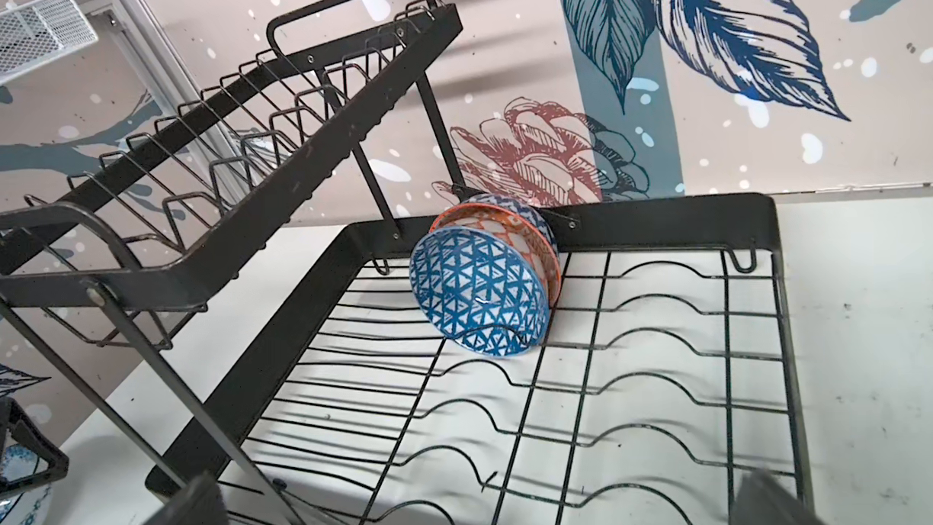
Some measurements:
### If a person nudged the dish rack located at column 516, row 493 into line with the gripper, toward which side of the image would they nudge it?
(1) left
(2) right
1

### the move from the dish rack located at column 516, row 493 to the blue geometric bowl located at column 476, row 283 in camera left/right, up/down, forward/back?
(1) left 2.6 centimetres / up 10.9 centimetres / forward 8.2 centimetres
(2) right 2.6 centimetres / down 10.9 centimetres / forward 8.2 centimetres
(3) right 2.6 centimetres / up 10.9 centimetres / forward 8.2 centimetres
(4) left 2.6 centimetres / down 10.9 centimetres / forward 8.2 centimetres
1

